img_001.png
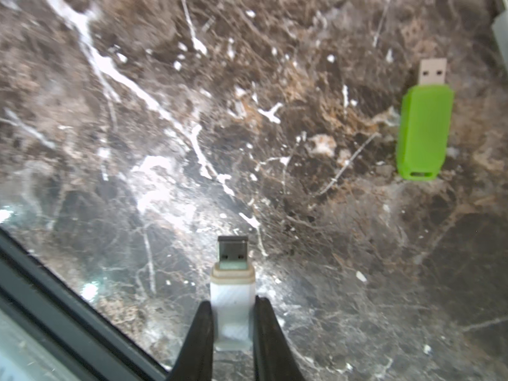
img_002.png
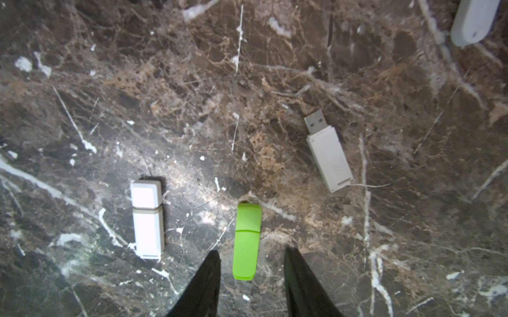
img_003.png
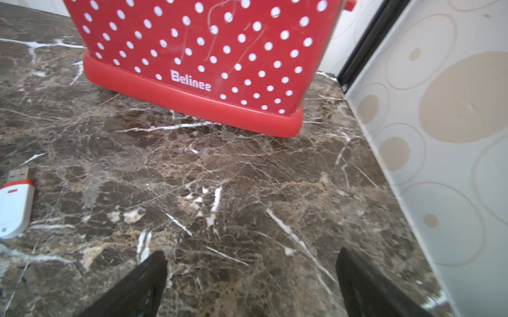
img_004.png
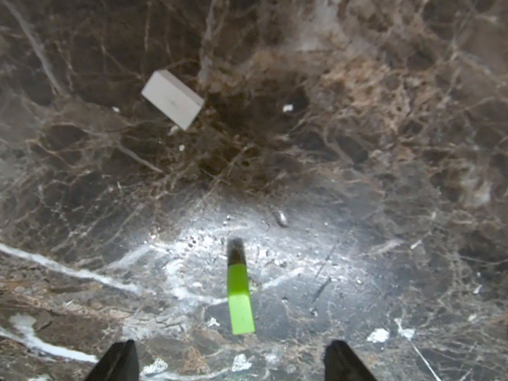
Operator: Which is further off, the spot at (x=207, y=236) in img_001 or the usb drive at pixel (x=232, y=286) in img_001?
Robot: The spot at (x=207, y=236) in img_001
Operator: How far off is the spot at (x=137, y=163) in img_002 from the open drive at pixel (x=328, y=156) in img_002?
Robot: 13.3 cm
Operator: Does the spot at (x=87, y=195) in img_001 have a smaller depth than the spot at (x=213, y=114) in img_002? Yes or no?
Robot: No
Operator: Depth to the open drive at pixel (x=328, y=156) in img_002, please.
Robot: 12.0 cm
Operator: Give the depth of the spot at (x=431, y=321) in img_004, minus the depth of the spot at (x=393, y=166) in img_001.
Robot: 2.1 cm
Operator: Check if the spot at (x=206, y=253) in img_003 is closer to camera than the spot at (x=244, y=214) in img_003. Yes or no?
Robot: Yes
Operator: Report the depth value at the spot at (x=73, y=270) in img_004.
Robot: 12.5 cm
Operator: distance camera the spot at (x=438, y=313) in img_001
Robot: 13.7 cm
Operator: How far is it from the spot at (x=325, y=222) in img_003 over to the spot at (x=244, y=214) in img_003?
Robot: 8.9 cm
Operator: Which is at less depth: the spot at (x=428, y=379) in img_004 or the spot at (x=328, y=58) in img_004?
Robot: The spot at (x=328, y=58) in img_004
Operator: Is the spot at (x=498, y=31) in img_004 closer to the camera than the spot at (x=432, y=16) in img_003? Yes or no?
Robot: Yes
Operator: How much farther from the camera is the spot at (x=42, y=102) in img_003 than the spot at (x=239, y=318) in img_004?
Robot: 8.2 cm
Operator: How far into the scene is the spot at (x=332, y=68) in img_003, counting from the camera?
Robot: 43.0 cm
